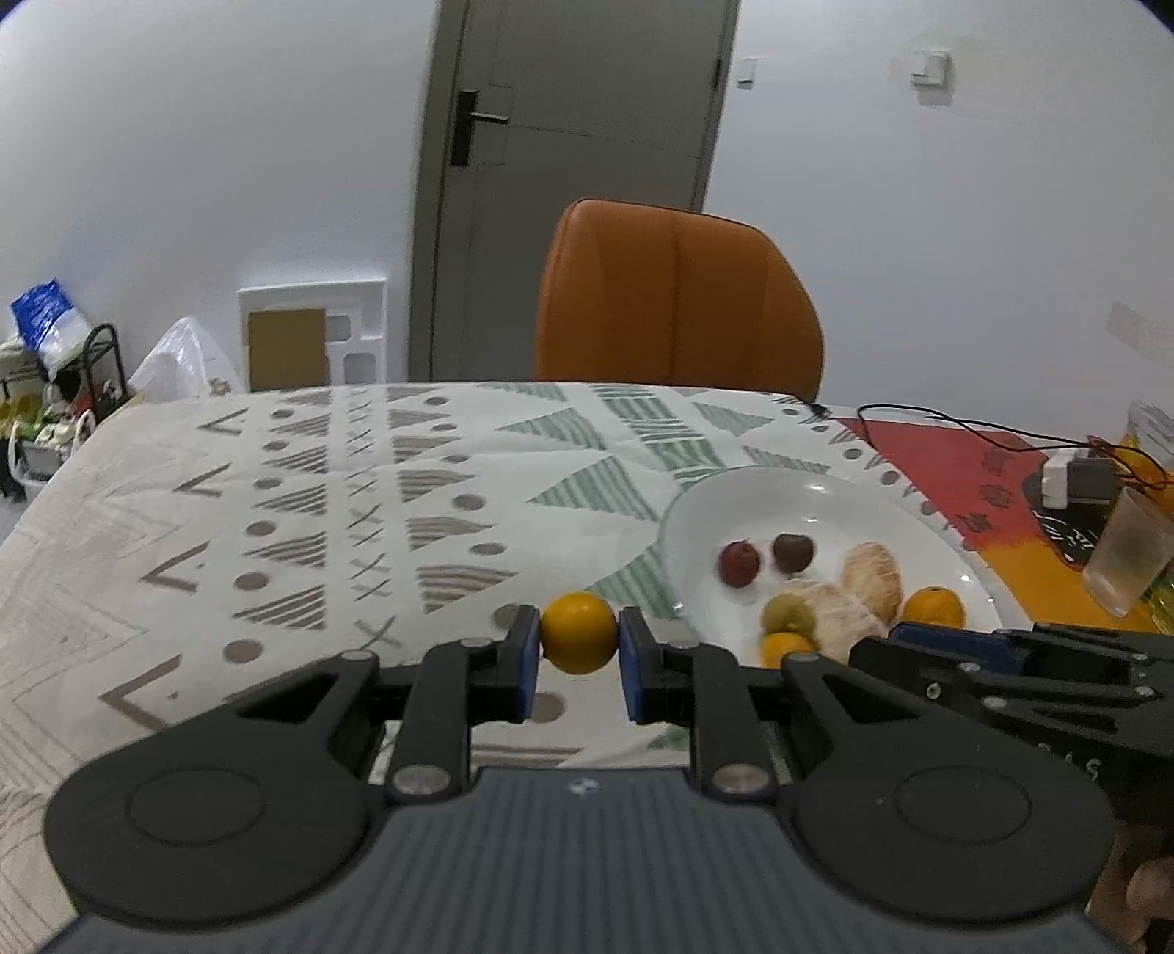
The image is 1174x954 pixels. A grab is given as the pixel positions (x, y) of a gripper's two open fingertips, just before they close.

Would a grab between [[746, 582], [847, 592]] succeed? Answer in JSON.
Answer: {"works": false, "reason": "misses"}

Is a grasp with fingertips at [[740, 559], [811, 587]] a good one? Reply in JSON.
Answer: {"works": false, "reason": "misses"}

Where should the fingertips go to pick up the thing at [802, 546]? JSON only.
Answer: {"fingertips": [[762, 553], [817, 564]]}

